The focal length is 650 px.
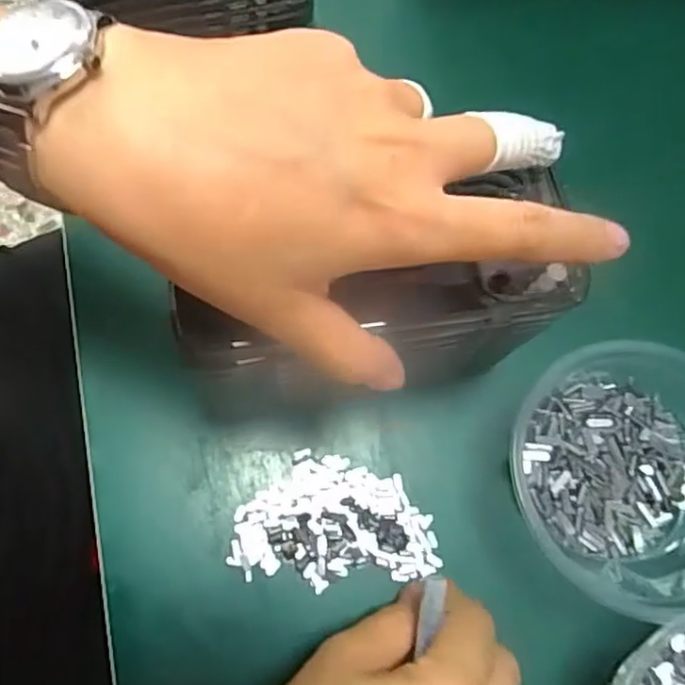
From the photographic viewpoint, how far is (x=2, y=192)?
110.9 cm

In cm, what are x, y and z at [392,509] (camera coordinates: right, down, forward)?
(2.2, 7.7, 31.7)

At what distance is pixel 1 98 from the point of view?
152 mm

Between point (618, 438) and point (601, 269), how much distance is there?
0.280m

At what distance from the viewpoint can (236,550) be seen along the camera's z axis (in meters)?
0.304

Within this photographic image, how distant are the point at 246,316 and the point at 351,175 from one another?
0.172 feet

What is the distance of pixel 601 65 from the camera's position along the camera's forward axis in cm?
47.6

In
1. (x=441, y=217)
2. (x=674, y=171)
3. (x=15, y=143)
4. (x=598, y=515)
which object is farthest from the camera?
(x=674, y=171)

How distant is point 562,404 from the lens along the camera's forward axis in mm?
319

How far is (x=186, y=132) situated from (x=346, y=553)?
0.705ft

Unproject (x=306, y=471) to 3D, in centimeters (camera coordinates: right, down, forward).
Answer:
(-1.9, 6.1, 31.9)

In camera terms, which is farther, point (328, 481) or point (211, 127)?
point (328, 481)

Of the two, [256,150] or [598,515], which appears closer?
[256,150]

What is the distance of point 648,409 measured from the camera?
0.324 meters

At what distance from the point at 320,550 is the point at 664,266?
398 mm

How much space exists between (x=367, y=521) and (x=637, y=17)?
38.3 cm

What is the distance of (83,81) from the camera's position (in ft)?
0.507

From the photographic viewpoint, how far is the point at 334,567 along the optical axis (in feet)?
1.010

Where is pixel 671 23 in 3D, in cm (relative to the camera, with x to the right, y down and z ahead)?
(22.2, -21.9, 45.2)

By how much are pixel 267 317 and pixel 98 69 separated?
81mm

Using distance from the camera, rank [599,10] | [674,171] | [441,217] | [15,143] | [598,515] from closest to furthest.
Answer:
[15,143] < [441,217] < [598,515] < [599,10] < [674,171]

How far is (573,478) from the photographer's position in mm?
316

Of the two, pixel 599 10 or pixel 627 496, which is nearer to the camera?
pixel 627 496
